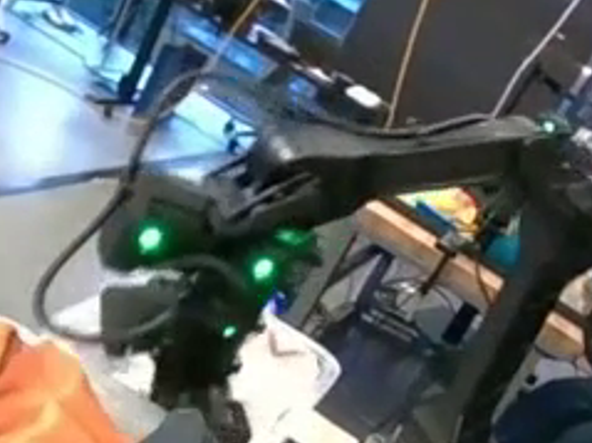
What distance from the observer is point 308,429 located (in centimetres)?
90.2

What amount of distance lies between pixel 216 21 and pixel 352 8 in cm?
68.6

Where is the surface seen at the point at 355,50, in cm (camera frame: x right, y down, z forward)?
(30.9, -85.6, 418.0)

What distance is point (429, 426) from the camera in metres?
0.742

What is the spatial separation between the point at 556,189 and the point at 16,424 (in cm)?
41.3

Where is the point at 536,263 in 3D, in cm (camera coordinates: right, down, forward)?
(19.5, 3.4, 64.0)

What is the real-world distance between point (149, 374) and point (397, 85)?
3.622 meters

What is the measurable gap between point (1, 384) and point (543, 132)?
0.420m

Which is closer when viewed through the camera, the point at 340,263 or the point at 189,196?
the point at 189,196

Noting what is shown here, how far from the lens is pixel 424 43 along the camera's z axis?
4.033 m

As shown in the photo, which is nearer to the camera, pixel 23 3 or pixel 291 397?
pixel 291 397

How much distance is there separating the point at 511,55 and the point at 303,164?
3579 mm

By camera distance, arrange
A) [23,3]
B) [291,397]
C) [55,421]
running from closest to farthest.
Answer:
[55,421] < [291,397] < [23,3]

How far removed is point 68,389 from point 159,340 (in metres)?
0.086

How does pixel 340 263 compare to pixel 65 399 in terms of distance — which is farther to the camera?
pixel 340 263

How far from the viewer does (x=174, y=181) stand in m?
0.543

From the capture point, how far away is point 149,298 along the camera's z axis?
55.9 cm

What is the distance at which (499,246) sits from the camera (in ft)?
6.812

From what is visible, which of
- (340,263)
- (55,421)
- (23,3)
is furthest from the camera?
(23,3)

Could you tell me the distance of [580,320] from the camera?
2106 millimetres

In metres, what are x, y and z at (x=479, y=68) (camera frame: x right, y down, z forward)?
(0.893, -0.736, 3.939)

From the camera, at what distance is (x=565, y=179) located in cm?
60.6

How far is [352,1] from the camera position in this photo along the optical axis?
13.688 ft
